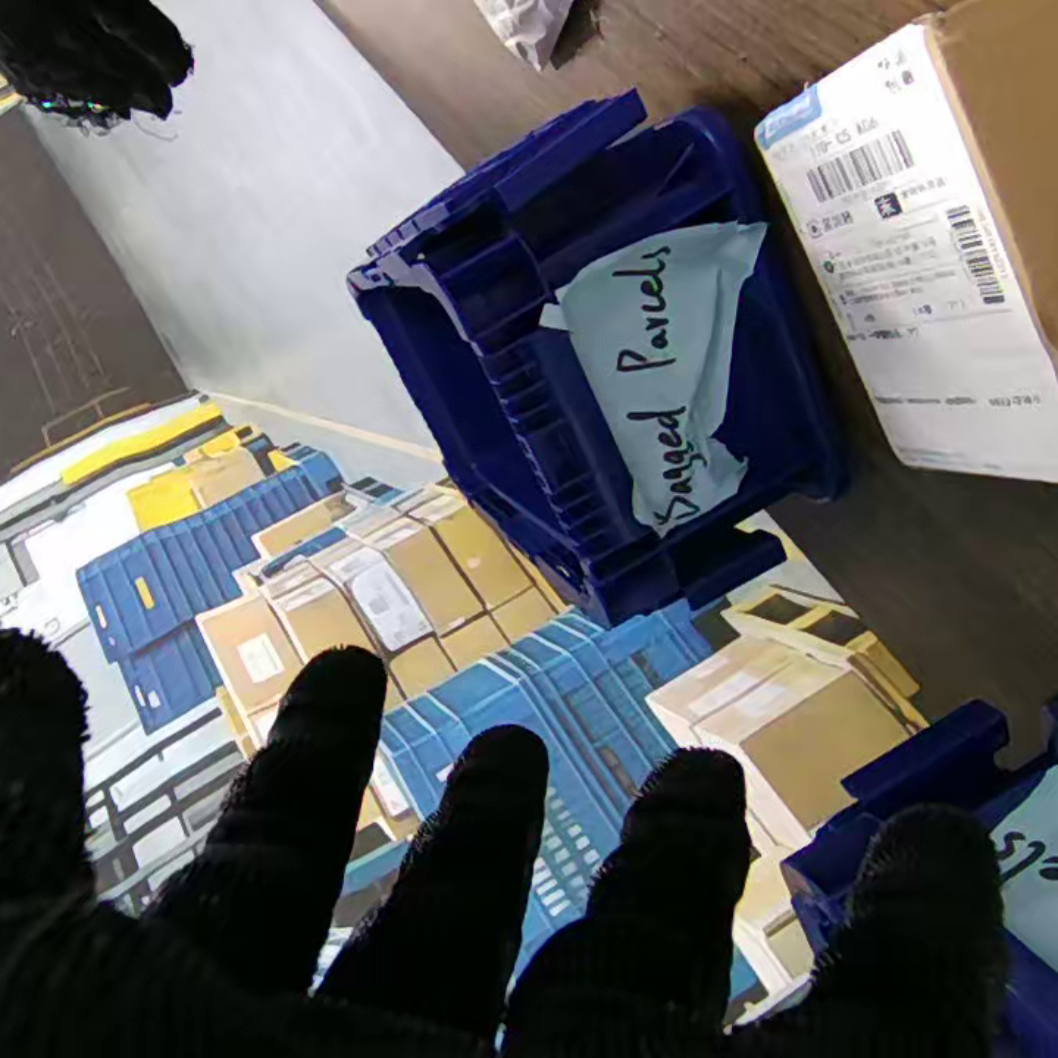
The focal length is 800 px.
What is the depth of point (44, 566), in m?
0.64
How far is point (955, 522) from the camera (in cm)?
34.9
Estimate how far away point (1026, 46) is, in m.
0.19
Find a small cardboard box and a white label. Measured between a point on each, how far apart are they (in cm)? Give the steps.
Small cardboard box: at (964, 163), depth ≈ 19.6 cm
White label: at (860, 144), depth ≈ 22.0 cm
Offset in the image plane ≈ 2.1 cm
Depth offset = 22.0 - 19.6 = 2.4 cm
Straight-line distance = √(offset in the image plane² + depth offset²) = √(2.1² + 2.4²) = 3.2 cm
